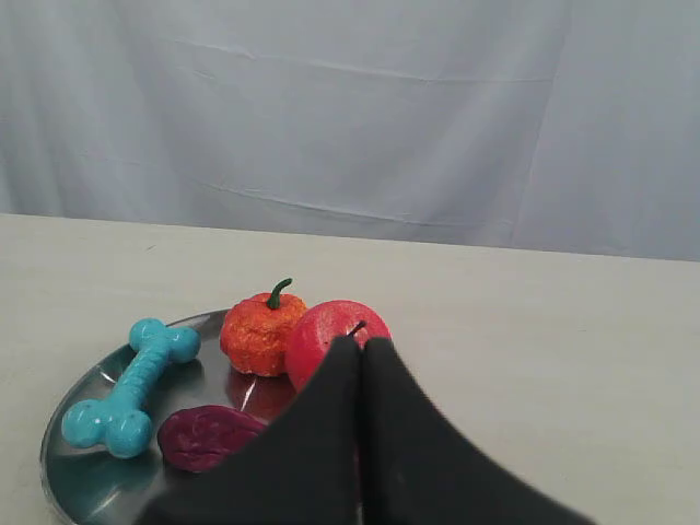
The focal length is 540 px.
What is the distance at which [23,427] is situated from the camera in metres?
0.40

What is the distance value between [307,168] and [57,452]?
765mm

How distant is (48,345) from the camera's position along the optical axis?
0.50m

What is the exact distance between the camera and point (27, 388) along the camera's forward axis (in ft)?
1.46

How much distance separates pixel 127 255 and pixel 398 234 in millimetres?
570

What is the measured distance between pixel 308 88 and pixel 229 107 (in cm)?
16.2

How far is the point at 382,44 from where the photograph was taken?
3.122 feet

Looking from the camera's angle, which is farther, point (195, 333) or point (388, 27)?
point (388, 27)

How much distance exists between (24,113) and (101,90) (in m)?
0.16

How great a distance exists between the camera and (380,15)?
0.93 m

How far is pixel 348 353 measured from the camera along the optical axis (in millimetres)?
105

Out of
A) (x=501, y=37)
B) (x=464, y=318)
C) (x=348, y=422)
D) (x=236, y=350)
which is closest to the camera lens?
(x=348, y=422)

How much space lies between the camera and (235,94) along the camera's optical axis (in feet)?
3.36

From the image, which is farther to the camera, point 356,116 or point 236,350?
point 356,116

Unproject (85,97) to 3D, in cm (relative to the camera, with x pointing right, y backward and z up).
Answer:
(-51.2, -105.8, 28.0)

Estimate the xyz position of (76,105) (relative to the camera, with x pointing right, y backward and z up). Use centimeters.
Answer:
(-53.2, -106.1, 26.5)

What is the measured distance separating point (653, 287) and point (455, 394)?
303mm

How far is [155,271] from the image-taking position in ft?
2.07

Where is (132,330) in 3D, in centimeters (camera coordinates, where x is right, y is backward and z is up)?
(-18.4, -46.2, -7.6)

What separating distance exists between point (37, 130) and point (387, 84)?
70.4 cm

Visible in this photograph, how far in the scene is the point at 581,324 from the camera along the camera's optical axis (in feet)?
1.73

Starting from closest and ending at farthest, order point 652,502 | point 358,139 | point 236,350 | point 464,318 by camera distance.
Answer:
1. point 652,502
2. point 236,350
3. point 464,318
4. point 358,139

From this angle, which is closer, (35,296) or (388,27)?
(35,296)
